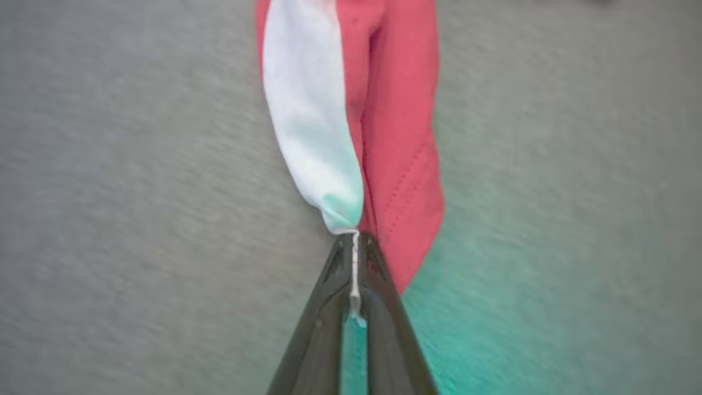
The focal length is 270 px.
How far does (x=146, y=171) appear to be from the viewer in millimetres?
96

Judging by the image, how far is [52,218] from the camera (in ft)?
0.295

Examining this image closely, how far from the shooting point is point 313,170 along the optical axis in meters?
0.095

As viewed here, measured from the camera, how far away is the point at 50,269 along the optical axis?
3.43 inches

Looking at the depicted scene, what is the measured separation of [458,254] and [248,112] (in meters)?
0.098

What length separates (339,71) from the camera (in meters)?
0.089

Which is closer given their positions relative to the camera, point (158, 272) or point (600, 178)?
point (158, 272)

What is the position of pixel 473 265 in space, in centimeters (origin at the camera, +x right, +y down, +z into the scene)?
(4.7, 1.7, 10.3)

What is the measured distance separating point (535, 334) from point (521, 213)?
4.7 cm

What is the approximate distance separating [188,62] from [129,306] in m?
0.094

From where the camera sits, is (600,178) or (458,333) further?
(600,178)

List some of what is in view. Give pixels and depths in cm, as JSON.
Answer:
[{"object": "garment", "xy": [351, 110], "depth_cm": 9.2}]

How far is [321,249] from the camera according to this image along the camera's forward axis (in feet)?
0.321

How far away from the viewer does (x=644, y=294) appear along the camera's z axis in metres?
0.110

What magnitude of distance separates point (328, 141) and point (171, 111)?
0.063m

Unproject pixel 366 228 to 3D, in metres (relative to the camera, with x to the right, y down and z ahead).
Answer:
(0.005, 0.003, 0.098)

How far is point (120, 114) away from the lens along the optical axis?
0.324ft
